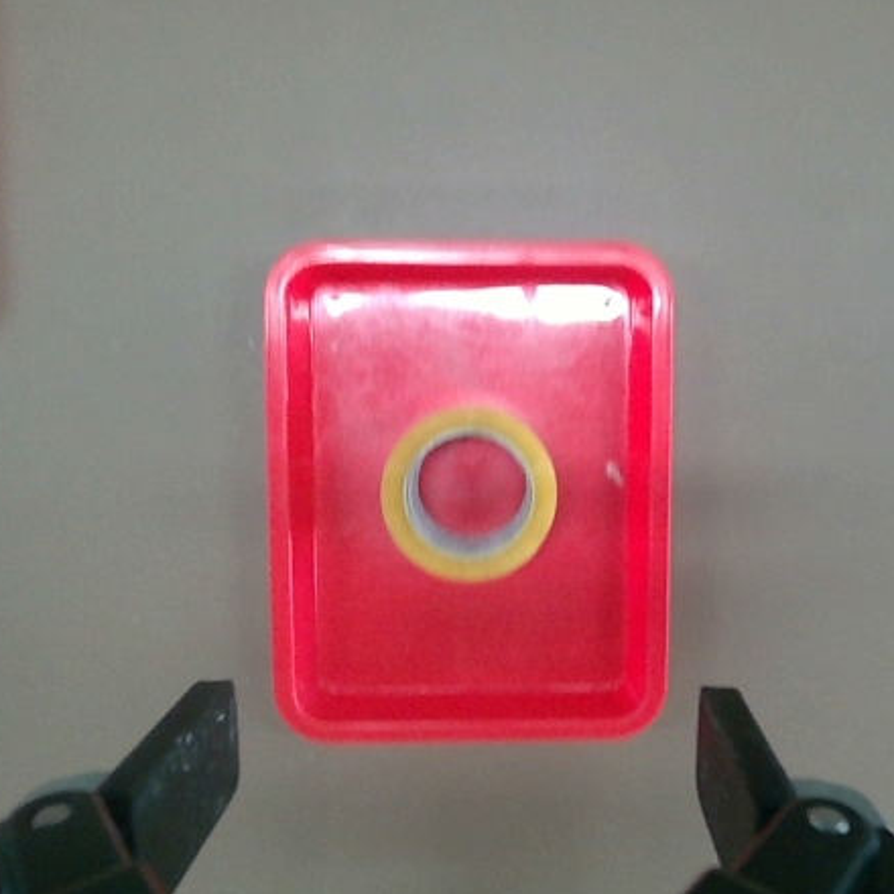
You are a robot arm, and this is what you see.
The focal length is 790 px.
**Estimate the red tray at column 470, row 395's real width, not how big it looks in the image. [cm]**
26.2cm

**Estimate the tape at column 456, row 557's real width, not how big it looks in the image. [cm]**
10.9cm

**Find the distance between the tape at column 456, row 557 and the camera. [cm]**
50.0cm

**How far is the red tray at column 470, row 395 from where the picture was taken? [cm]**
54.1cm

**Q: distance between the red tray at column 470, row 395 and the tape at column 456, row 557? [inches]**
4.4in

